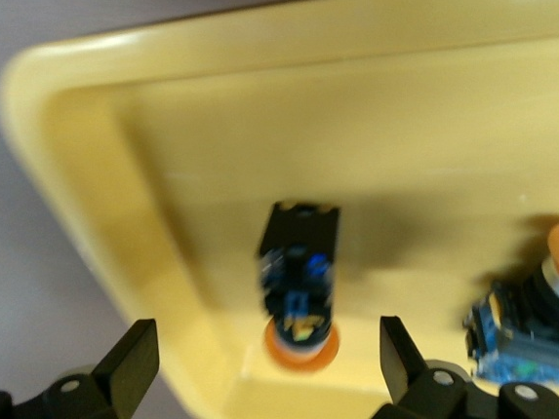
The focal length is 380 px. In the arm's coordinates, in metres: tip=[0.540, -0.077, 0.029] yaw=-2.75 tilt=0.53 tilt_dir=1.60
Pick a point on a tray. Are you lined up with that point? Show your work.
Tray: pixel (176, 127)
Spot straight below the gripper: (269, 323)
Gap right in the picture: about -0.043 m
Gap up in the picture: about 0.076 m
Picture right, in the arm's axes = (cos(yaw), sin(yaw)) = (cos(-2.75), sin(-2.75)) = (-0.924, -0.382)
Picture up, in the arm's axes = (-sin(yaw), cos(yaw)) = (0.382, -0.924)
Move = gap right * picture right + gap up * picture up = -0.043 * (-0.924, -0.382) + 0.076 * (0.382, -0.924) = (0.069, -0.054) m
Goal = tip + move = (0.540, -0.077) + (0.069, -0.054) = (0.609, -0.131) m
Distance to move = sqrt(0.069^2 + (-0.054)^2) = 0.088 m
Lined up (within 0.02 m)? 0.088 >= 0.02, so no
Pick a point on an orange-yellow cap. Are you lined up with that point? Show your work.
Orange-yellow cap: pixel (299, 359)
Spot straight below the gripper: (269, 323)
Gap right in the picture: about 0.014 m
Gap up in the picture: about -0.022 m
Picture right, in the arm's axes = (cos(yaw), sin(yaw)) = (cos(-2.75), sin(-2.75)) = (-0.924, -0.382)
Picture up, in the arm's axes = (-sin(yaw), cos(yaw)) = (0.382, -0.924)
Move = gap right * picture right + gap up * picture up = 0.014 * (-0.924, -0.382) + (-0.022) * (0.382, -0.924) = (-0.021, 0.015) m
Goal = tip + move = (0.540, -0.077) + (-0.021, 0.015) = (0.519, -0.062) m
Distance to move = sqrt((-0.021)^2 + 0.015^2) = 0.026 m
Lined up (within 0.02 m)? 0.026 >= 0.02, so no
